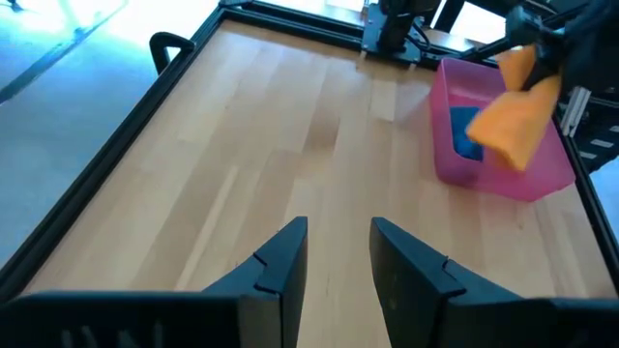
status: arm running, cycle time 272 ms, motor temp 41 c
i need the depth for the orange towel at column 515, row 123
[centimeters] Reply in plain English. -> It's 42.0 centimetres away.
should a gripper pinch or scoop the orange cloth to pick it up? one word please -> pinch
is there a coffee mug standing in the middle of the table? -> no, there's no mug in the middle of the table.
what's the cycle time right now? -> the cycle time is 272 ms.
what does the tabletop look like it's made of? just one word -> wood
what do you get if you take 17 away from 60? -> 60 minus 17 is 43.
